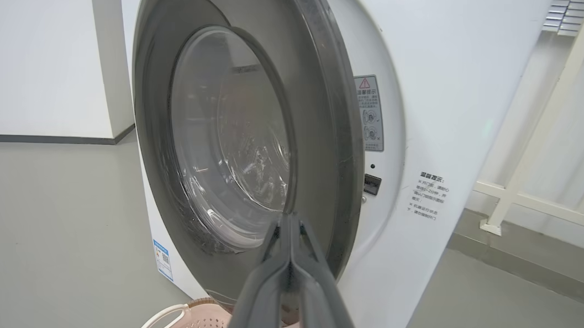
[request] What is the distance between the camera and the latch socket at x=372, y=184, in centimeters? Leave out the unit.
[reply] 32.3
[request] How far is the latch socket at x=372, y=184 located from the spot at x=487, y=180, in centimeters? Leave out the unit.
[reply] 90.9
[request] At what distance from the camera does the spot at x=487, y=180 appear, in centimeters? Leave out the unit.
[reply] 99.5
